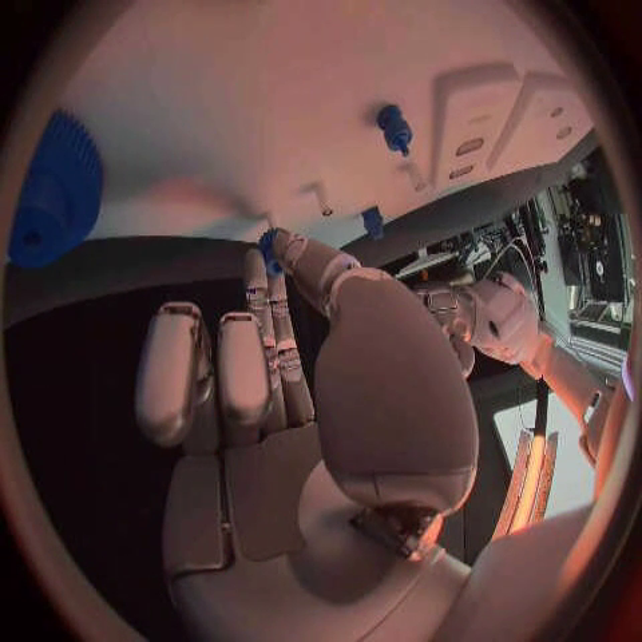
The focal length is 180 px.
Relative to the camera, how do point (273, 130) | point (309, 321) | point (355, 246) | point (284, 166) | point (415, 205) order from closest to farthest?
1. point (273, 130)
2. point (284, 166)
3. point (415, 205)
4. point (355, 246)
5. point (309, 321)

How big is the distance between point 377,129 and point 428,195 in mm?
138

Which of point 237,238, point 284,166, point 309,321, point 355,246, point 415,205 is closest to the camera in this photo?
point 284,166

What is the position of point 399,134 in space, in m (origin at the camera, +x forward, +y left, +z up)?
(0.068, -0.042, 0.077)

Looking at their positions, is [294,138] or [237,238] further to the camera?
[237,238]

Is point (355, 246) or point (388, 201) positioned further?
point (355, 246)

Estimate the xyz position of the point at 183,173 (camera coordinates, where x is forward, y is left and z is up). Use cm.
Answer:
(6.3, 6.4, 5.8)

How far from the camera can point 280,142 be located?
73 millimetres

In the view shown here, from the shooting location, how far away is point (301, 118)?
0.06 m

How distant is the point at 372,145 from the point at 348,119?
2.9 cm

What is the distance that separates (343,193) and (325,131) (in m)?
0.06

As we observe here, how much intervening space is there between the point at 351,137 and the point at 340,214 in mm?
89

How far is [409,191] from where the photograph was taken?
157 mm

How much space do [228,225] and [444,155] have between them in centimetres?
17.1

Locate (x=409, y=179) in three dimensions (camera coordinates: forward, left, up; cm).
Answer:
(13.4, -8.5, 10.4)

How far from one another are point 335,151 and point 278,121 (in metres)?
0.04

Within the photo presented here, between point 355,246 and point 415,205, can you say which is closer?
point 415,205

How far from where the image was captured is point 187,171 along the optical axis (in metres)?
0.06

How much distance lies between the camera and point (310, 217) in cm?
15.7

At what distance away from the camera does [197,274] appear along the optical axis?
18.5 cm

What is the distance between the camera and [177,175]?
62mm

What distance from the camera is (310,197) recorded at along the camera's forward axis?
12.8 centimetres

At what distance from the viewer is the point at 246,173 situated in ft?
0.27
